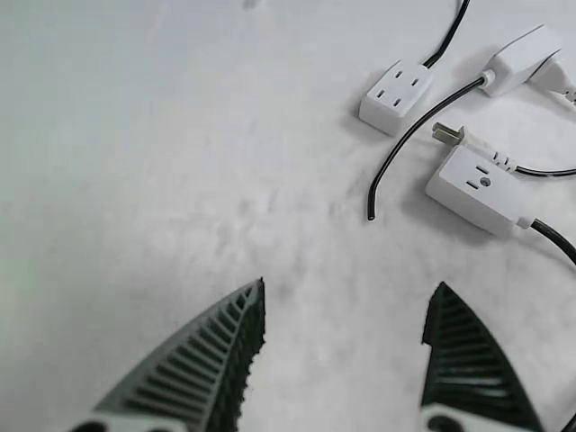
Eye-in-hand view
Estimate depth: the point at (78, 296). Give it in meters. ~0.214 meters
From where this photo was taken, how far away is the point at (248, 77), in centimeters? ~28.9 centimeters
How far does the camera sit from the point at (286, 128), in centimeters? ~26.6 centimeters
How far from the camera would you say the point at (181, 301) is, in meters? ~0.212 meters
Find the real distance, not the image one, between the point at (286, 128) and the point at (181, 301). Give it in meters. ~0.128 meters
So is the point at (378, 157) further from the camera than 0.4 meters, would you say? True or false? false
